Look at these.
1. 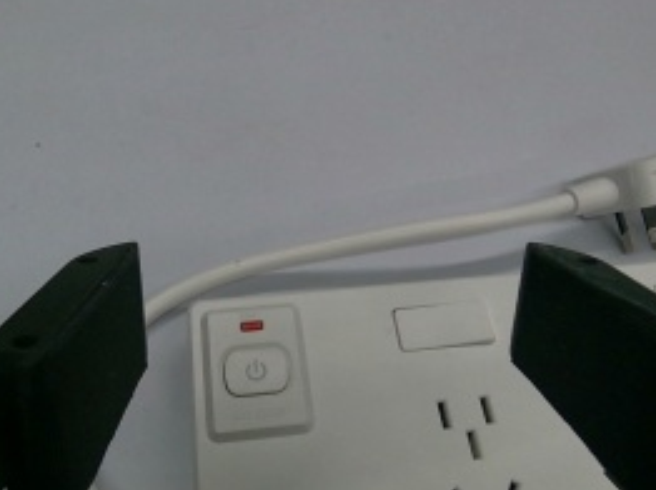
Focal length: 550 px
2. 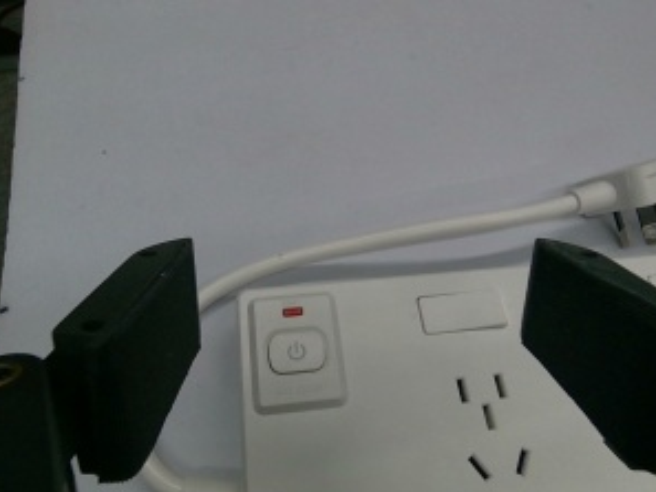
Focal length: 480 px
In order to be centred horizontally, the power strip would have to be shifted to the left.
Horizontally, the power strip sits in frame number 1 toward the right.
